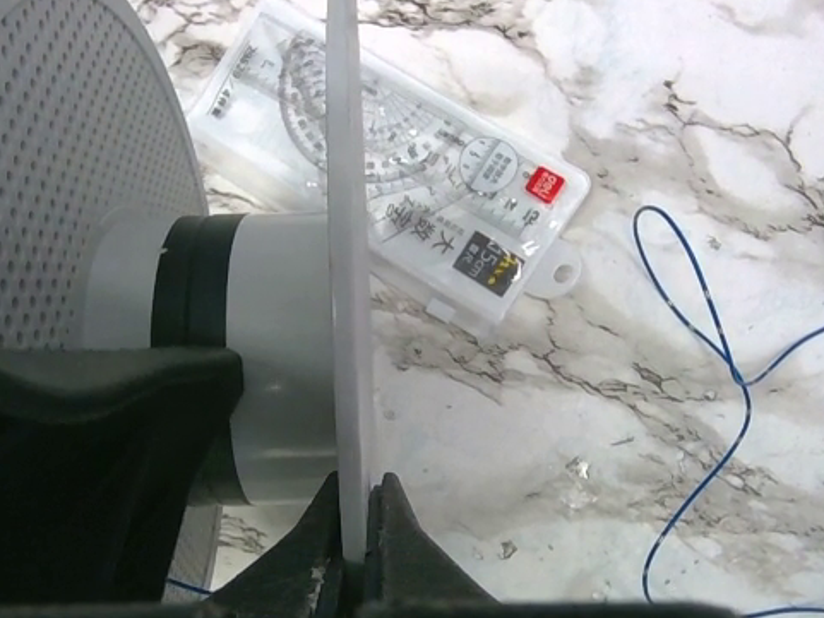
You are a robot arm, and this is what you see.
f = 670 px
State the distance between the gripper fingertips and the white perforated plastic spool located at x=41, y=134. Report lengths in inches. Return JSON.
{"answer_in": 3.8}
